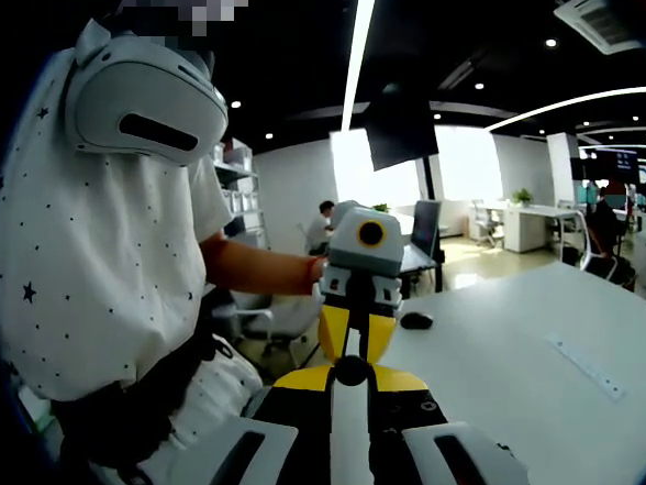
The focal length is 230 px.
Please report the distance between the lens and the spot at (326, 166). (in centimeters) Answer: 418.9 centimeters
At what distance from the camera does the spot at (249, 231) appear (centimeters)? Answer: 312.3 centimeters
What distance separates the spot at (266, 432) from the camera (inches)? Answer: 1.9 inches
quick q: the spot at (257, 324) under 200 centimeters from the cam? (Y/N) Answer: Y
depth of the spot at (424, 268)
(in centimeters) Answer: 82.4 centimeters
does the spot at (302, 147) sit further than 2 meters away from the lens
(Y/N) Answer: Y
